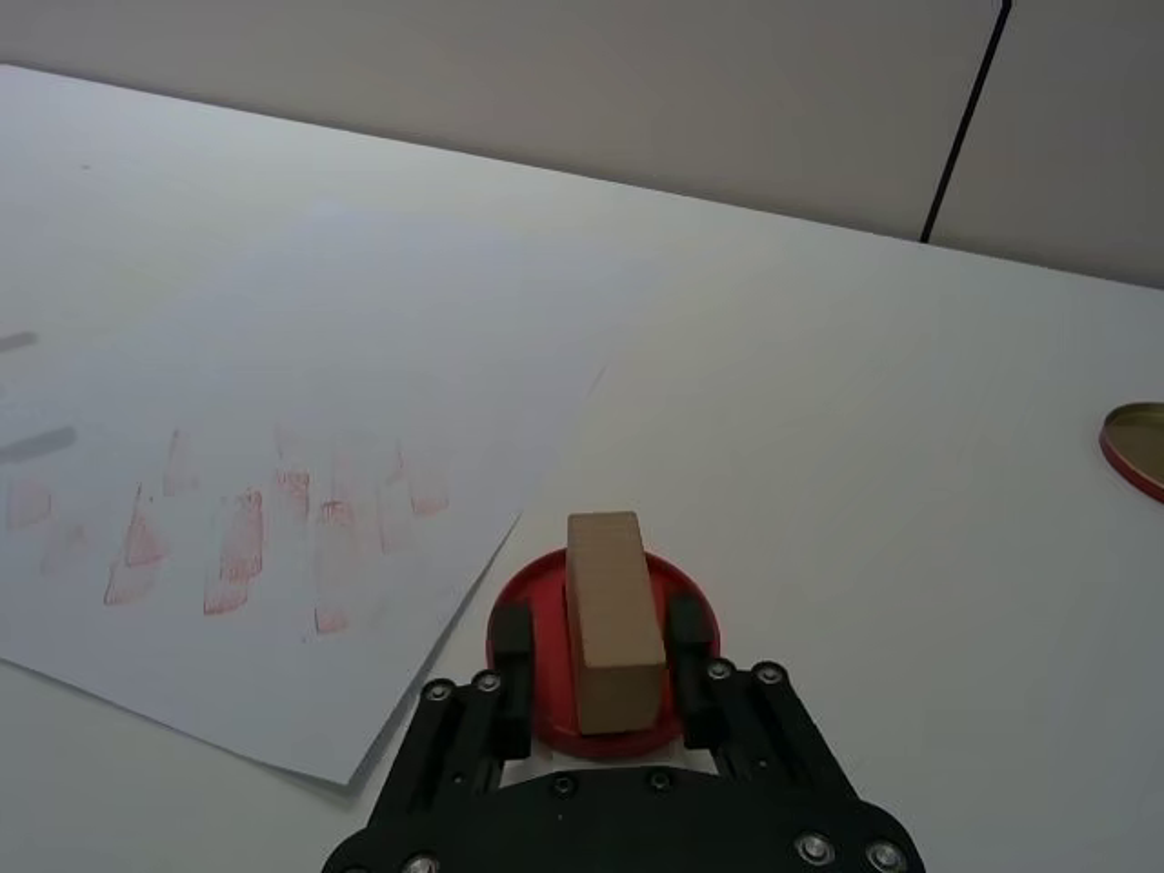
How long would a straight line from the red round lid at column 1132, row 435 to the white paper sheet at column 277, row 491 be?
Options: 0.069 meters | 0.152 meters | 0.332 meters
0.332 meters
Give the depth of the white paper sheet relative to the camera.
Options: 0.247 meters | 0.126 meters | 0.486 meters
0.247 meters
